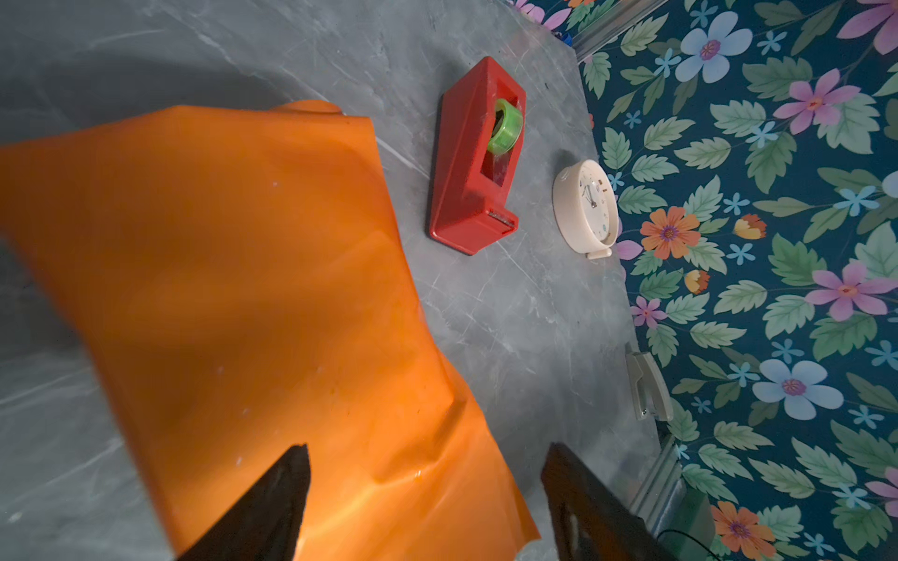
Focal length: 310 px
how wide would u say the red tape dispenser at (x=481, y=121) is
(a) 22.5cm
(b) 15.8cm
(c) 7.7cm
(d) 11.0cm
Answer: (c)
Identify the one closer to the camera: the green roll at (x=510, y=119) or the cream round clock at (x=584, y=203).
(a) the green roll
(b) the cream round clock
Answer: (a)
please estimate depth for the red tape dispenser at (x=481, y=121)
(a) 27.0cm
(b) 50.7cm
(c) 14.3cm
(d) 95.3cm
Answer: (a)
Roughly how far is the red tape dispenser at (x=481, y=121) from the green roll at (x=510, y=119) in the actual scene?
(a) 1.2cm
(b) 2.5cm
Answer: (b)
